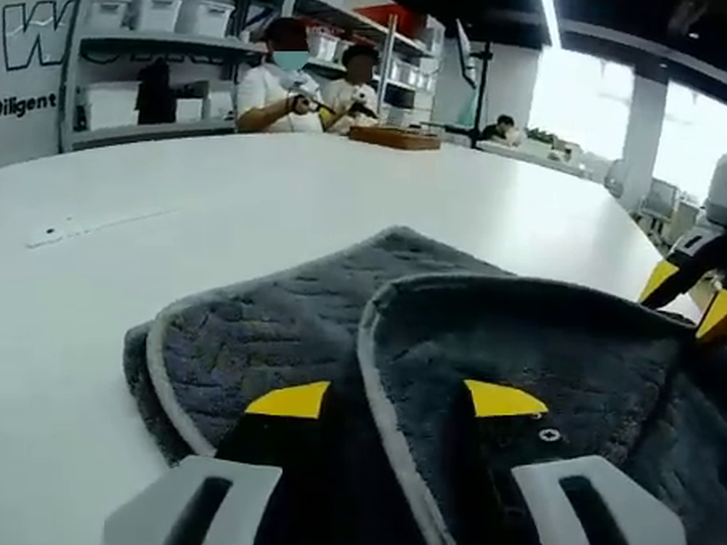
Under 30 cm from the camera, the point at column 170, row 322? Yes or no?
yes
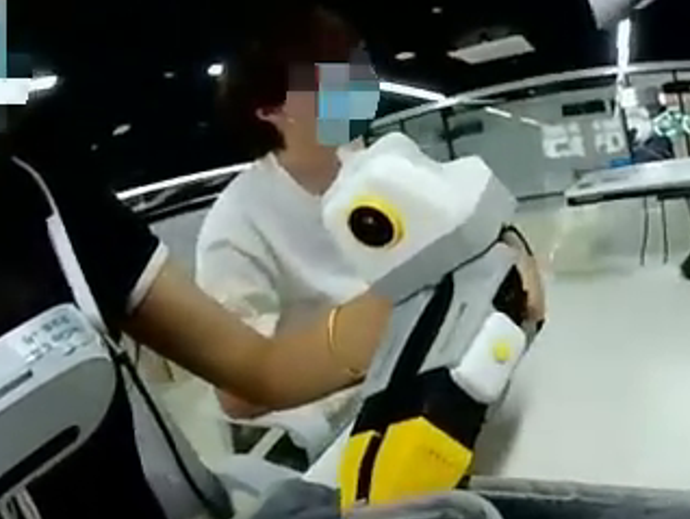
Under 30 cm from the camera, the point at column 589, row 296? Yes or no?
no
